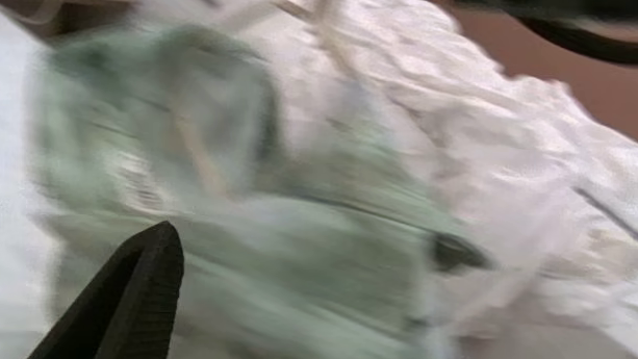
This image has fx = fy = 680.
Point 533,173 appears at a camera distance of 116.7 centimeters.
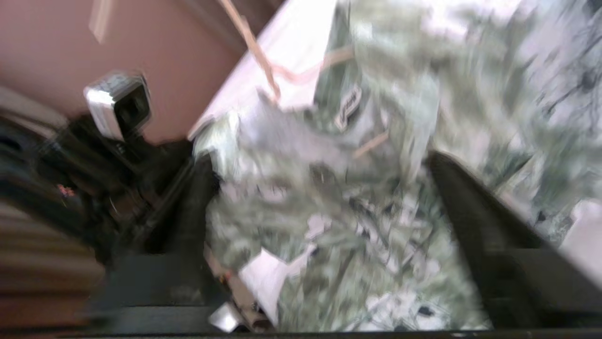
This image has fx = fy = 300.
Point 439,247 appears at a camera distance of 45.3 centimeters.
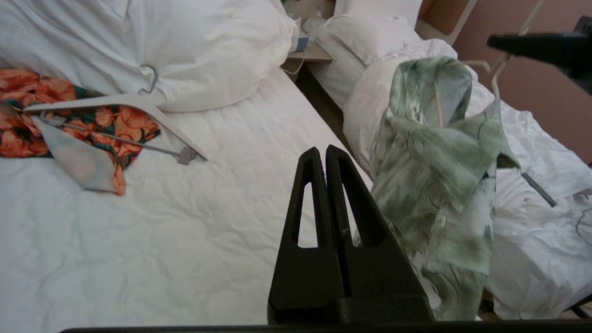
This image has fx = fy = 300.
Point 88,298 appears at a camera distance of 52.7 centimeters.
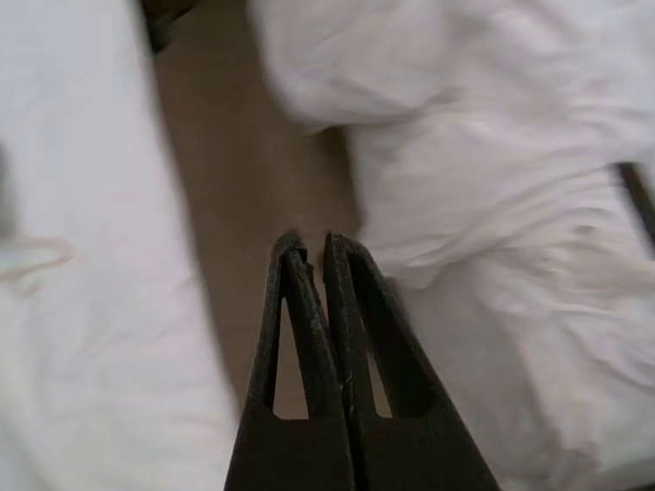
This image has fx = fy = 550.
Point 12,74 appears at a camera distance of 66.6 centimeters.
